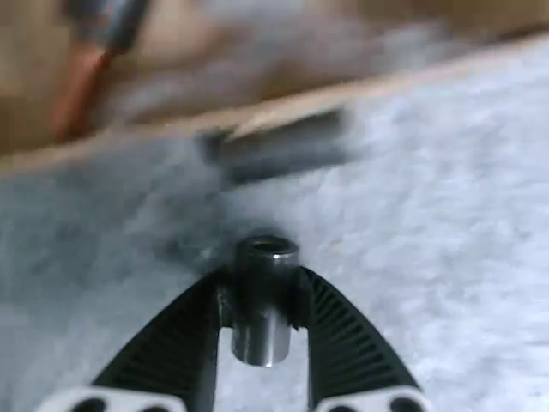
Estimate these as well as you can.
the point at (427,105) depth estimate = 4.3 inches
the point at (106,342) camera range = 5.3 inches
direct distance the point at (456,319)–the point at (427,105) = 2.7 inches
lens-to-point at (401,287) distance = 4.9 inches
